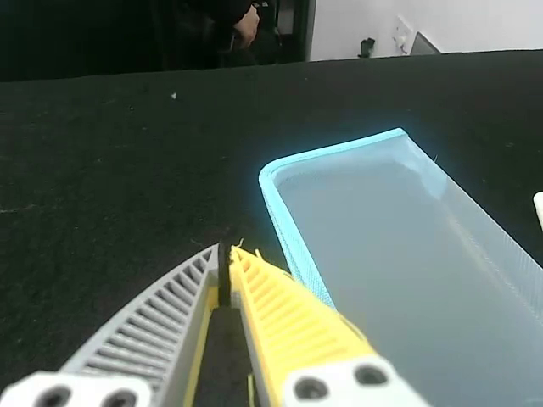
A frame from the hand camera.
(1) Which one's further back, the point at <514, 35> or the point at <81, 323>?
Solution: The point at <514, 35>
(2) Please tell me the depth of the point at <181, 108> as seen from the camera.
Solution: Approximately 14.6 inches
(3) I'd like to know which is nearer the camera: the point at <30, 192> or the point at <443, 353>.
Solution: The point at <443, 353>
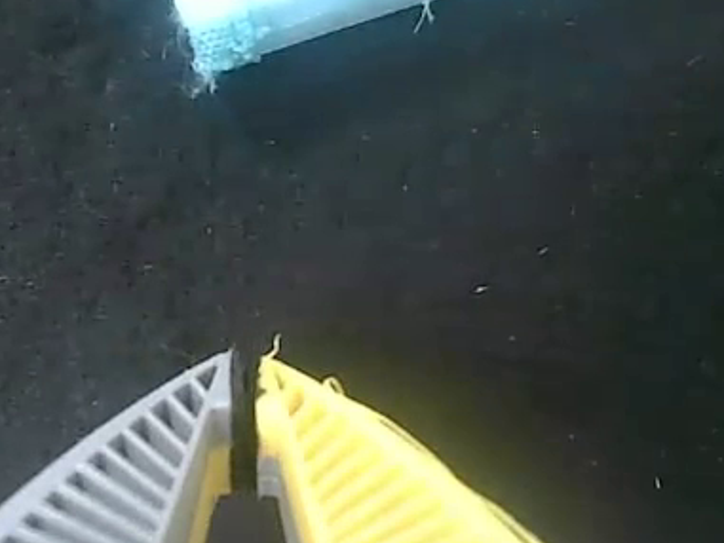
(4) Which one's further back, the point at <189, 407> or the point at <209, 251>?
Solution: The point at <209, 251>
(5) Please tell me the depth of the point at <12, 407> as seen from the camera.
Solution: Approximately 5.9 inches
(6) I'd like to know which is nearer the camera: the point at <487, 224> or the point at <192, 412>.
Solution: The point at <192, 412>
